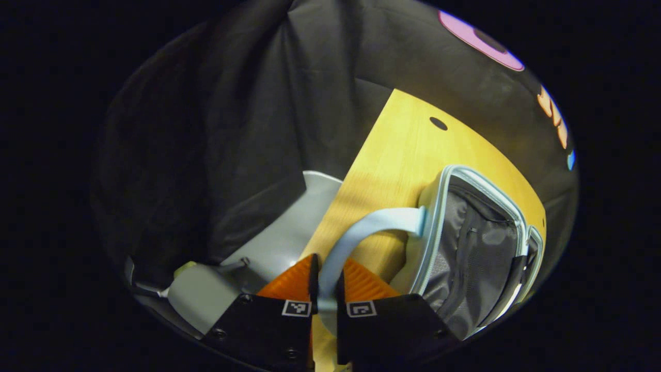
Q1. Range to the suitcase handle seen at (x=361, y=227)?
A) 3.9cm
B) 2.1cm
C) 7.2cm
D) 13.2cm
A1. D)

Q2. Range to pixel (x=382, y=293)?
A) 7.8cm
B) 11.3cm
A2. A)

Q3. Range to pixel (x=399, y=80)?
A) 38.6cm
B) 185.0cm
C) 405.1cm
D) 84.5cm
A3. A)

Q4. Range to pixel (x=455, y=163)?
A) 50.7cm
B) 26.2cm
A4. B)

Q5. Range to pixel (x=245, y=83)?
A) 54.7cm
B) 33.5cm
C) 146.0cm
D) 89.4cm
A5. B)

